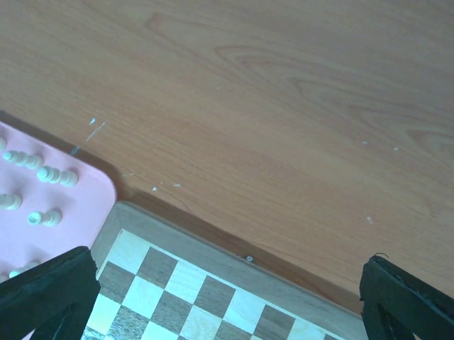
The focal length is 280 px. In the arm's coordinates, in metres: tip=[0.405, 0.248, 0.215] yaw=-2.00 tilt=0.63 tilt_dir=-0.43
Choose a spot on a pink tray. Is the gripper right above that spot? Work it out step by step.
Pink tray: at (86, 203)
Going straight down, the gripper lands at: (230, 235)
Gap right in the image ~ -0.155 m
Gap up in the image ~ 0.031 m
Image right, in the arm's axes = (cos(yaw), sin(yaw)) = (cos(-2.00), sin(-2.00)) = (-0.416, -0.909)
Image up, in the arm's axes = (-sin(yaw), cos(yaw)) = (0.909, -0.416)
Move = gap right * image right + gap up * image up = -0.155 * (-0.416, -0.909) + 0.031 * (0.909, -0.416) = (0.093, 0.128) m
Target = tip + move = (0.405, 0.248) + (0.093, 0.128) = (0.498, 0.376) m
Distance to move = sqrt(0.093**2 + 0.128**2) = 0.158 m
Lined up (within 0.02 m)? 0.158 >= 0.02, so no
